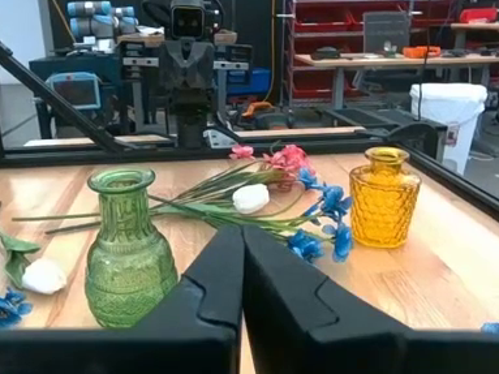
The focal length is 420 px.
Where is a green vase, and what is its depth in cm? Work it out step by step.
Pixel: (132, 274)
Edge pixels: (90, 248), (170, 248)
Apparent size = 170 − 90 = 80 px
Actual size ≈ 6.1 cm
Depth = focal length × actual size / apparent size = 420 × 6.1 / 80 = 32.0 cm
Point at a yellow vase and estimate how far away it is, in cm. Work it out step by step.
Pixel: (384, 185)
Edge pixels: (385, 147), (385, 246)
Apparent size = 246 − 147 = 99 px
Actual size ≈ 10.6 cm
Depth = focal length × actual size / apparent size = 420 × 10.6 / 99 = 45.0 cm
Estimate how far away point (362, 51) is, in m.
3.71
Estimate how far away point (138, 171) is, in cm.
32.7
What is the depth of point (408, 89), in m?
3.65
